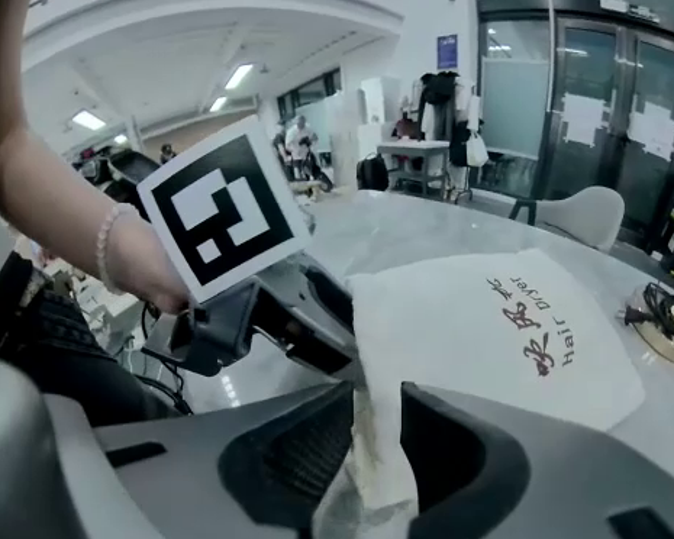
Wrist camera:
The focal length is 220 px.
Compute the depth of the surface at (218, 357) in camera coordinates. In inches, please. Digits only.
5.5
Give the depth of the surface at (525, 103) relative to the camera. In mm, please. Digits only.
1636
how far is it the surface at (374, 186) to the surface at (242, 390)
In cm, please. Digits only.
225.2
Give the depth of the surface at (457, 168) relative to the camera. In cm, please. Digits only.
233.9
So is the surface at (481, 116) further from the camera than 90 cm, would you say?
Yes
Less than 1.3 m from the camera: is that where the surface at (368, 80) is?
No
